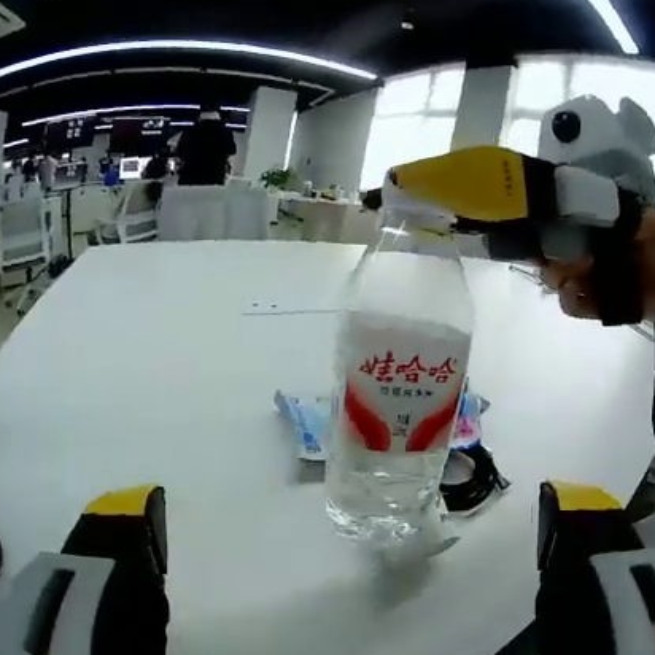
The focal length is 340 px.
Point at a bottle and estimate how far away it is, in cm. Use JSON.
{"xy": [407, 320], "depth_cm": 11.3}
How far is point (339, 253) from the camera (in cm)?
106.6
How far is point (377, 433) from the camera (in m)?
0.123
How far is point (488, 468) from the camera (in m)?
0.296
